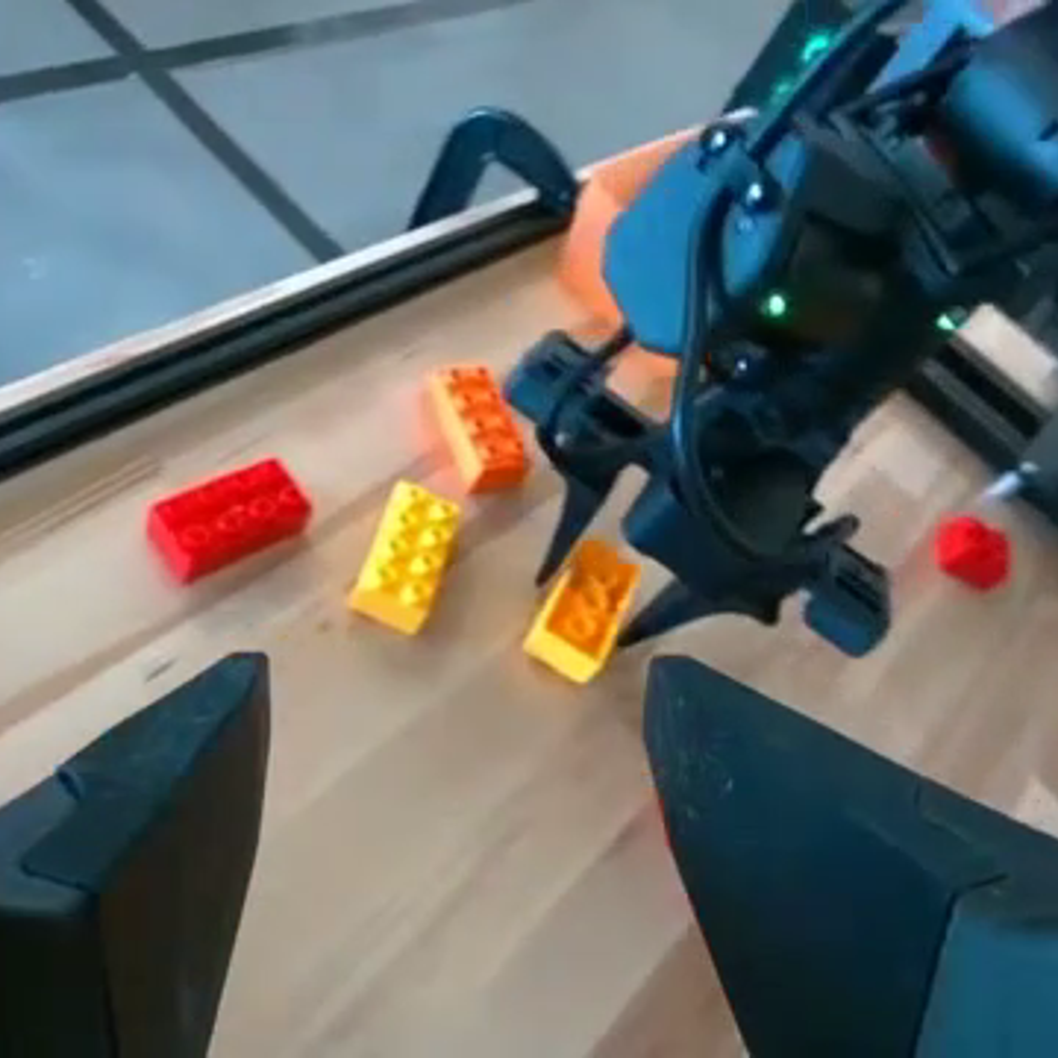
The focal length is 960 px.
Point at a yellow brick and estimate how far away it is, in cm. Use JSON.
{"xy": [398, 583], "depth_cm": 40.8}
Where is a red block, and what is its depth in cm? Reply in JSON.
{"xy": [242, 512], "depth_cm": 40.5}
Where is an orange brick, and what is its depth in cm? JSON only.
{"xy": [483, 439], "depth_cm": 47.0}
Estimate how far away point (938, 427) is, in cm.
63.3
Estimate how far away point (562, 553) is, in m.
0.433
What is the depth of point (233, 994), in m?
0.317
